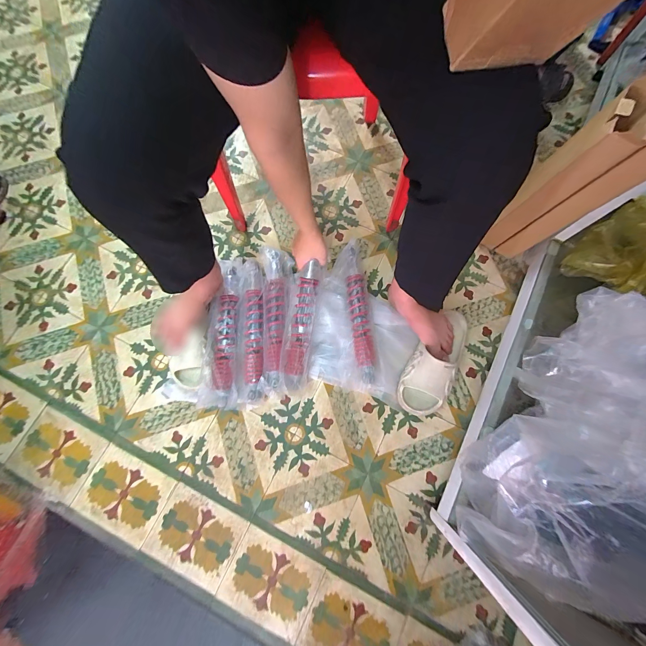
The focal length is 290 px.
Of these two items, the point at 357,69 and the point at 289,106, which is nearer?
the point at 289,106

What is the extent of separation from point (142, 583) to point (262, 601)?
0.882 ft

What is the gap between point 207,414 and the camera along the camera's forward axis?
2.386 feet

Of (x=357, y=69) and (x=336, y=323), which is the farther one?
(x=336, y=323)

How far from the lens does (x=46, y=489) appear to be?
2.241 feet

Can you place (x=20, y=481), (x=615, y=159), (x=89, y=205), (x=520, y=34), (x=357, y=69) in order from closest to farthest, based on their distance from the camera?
(x=520, y=34) < (x=89, y=205) < (x=357, y=69) < (x=615, y=159) < (x=20, y=481)

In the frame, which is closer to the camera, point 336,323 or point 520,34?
point 520,34

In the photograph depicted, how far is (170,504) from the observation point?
26.76 inches

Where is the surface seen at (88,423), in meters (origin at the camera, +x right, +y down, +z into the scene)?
(-0.586, 0.251, 0.725)

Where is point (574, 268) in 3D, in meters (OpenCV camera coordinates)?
(0.579, -0.125, 0.667)

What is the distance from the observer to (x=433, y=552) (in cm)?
65.7

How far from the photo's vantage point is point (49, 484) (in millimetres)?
683

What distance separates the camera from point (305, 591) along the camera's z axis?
0.641m

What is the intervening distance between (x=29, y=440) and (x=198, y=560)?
1.660 ft

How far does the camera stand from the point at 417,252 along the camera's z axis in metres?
0.599

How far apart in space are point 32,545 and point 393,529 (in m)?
0.828

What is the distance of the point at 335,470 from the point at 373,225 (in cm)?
67.1

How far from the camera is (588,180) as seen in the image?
1.781 ft

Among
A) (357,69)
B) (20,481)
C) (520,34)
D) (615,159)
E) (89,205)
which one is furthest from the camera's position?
(20,481)

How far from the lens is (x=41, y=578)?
25.40 inches

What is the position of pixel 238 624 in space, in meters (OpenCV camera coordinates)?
(-0.183, 0.650, 0.625)

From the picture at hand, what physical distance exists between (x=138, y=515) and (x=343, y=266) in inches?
30.78

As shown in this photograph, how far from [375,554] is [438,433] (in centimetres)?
30.7
